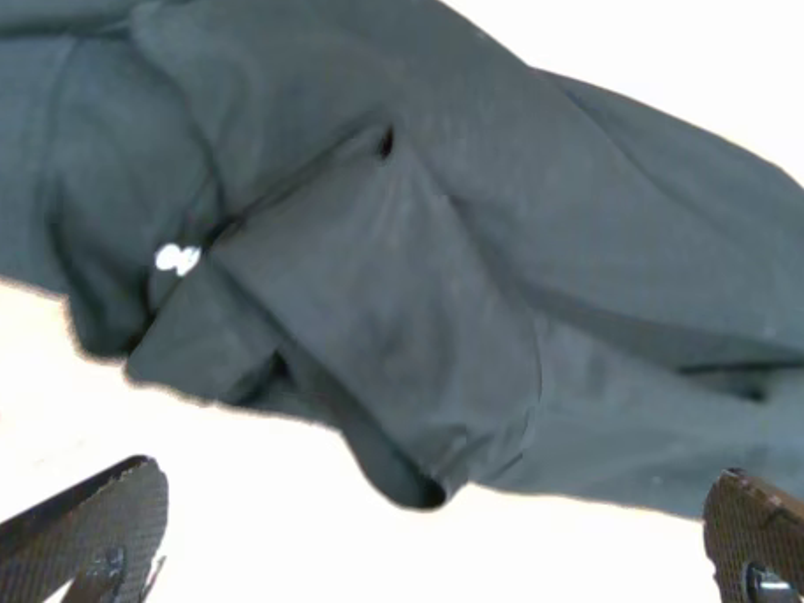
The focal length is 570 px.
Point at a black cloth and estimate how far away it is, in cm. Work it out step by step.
Location: (518, 283)
Endpoints: (353, 452), (535, 71)
Size in the image = sqrt((535 - 353)^2 + (452 - 71)^2) = 422 px
Actual size: about 19.5 cm
Depth = focal length * actual size / size in the image = 570 * 19.5 / 422 = 26.3 cm
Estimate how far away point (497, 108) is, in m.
0.267
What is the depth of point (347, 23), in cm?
24.8
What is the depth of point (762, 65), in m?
0.299
